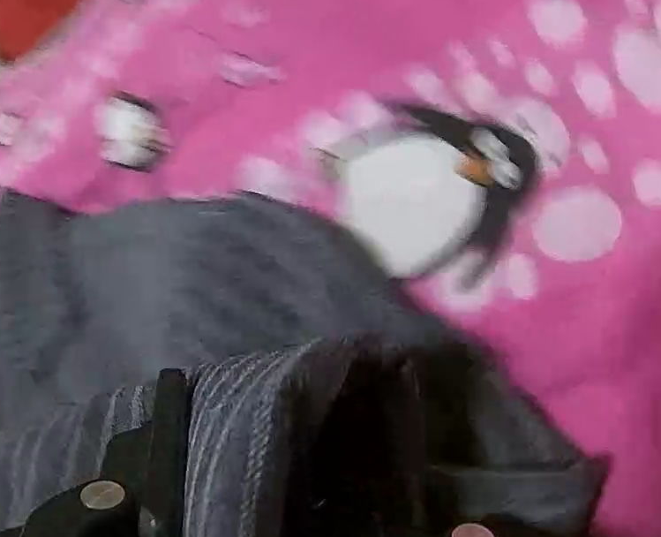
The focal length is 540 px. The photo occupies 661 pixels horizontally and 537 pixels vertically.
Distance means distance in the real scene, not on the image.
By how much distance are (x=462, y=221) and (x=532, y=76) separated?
37 mm

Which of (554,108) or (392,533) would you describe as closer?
(392,533)

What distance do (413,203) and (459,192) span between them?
11 millimetres

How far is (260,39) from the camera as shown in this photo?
15.2 centimetres

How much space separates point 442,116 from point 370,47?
0.086 feet

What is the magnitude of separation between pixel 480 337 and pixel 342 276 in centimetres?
3.5

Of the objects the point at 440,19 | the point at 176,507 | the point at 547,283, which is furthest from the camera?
the point at 440,19

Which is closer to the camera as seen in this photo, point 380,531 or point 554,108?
point 380,531

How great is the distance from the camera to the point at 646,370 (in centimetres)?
8.7

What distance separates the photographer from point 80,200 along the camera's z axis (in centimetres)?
20.8

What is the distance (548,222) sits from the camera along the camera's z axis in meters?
0.103

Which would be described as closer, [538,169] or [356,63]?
[538,169]

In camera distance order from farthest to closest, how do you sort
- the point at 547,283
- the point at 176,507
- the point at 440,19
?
the point at 440,19 → the point at 547,283 → the point at 176,507

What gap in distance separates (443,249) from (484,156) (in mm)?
22

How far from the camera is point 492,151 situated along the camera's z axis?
4.49 inches

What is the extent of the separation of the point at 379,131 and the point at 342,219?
0.023 meters

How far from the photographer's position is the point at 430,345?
0.107m

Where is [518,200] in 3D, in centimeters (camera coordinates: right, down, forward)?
(4.0, -1.3, 10.8)

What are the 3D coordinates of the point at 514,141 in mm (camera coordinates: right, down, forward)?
(41, -26, 112)

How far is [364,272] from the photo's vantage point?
12.2 cm

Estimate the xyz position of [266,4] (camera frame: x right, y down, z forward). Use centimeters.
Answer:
(-1.6, -8.1, 15.3)

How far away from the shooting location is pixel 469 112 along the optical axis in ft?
0.393

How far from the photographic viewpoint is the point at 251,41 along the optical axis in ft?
0.505
